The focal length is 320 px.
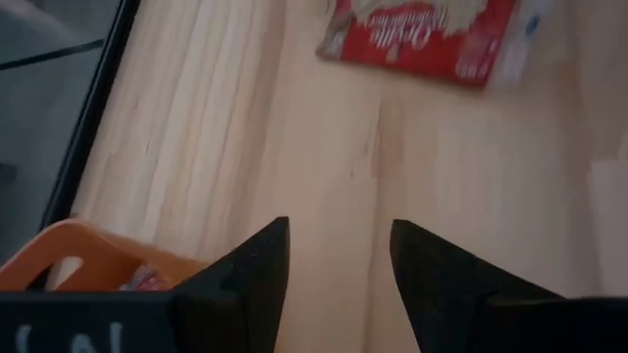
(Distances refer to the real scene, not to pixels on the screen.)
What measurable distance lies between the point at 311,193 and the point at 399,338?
137 mm

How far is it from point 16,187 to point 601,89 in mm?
2964

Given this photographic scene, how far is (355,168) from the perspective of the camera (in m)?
0.284

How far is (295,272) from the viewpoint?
0.274m

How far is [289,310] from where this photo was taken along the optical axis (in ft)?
0.872

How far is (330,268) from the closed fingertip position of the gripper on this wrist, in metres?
0.164

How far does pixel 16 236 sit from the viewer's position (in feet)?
6.454

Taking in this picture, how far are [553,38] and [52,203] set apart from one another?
1.857ft

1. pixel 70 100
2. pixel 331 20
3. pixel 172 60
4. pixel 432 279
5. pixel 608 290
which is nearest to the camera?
pixel 432 279

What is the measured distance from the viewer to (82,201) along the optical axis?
404 mm

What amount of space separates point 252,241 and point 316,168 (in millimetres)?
219

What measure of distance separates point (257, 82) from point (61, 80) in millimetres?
2862

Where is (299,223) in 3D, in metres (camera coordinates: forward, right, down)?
(0.287, -0.015, 0.039)

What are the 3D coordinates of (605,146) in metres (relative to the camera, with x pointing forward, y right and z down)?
(0.223, 0.205, -0.023)

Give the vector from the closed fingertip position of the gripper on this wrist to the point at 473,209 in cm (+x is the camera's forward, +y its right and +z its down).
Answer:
(13.1, 10.9, 0.4)

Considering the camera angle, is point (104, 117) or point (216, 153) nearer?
point (216, 153)

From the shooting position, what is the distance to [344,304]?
251 mm

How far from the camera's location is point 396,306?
0.782 ft

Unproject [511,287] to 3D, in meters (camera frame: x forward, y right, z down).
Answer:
(0.061, 0.038, 0.021)

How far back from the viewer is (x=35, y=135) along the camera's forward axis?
89.62 inches

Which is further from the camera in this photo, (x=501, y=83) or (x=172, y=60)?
(x=172, y=60)

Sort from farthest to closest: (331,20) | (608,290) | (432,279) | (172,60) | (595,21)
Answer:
(172,60) → (331,20) → (595,21) → (608,290) → (432,279)

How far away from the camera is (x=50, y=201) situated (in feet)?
1.319

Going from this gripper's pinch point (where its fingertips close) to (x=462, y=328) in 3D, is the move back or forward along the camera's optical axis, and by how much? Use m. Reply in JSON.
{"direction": "back", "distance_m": 0.045}

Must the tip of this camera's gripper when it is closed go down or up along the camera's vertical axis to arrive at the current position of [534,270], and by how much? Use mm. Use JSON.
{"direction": "down", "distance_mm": 43}

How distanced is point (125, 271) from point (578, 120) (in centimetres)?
37.5

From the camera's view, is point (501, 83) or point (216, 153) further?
point (216, 153)
